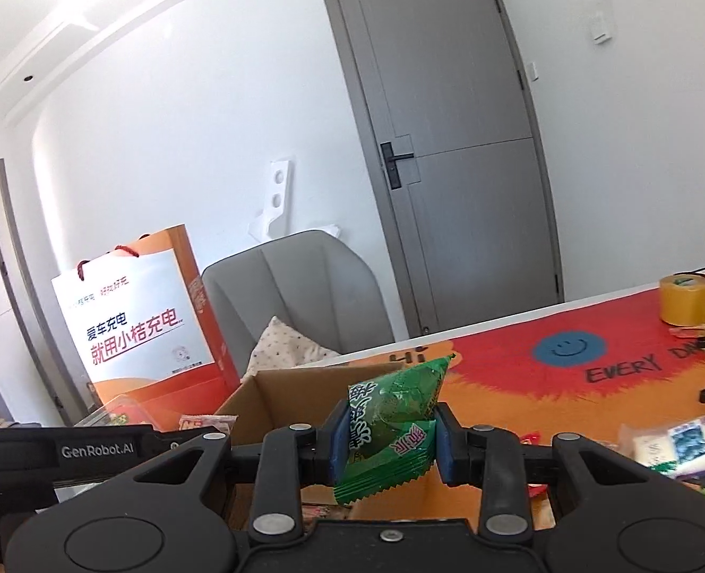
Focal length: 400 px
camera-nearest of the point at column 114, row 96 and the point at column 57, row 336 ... The point at column 114, row 96.
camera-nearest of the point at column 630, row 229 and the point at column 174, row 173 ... The point at column 630, row 229.
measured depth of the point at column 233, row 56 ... 1.8 m.
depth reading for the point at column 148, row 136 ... 1.9 m.
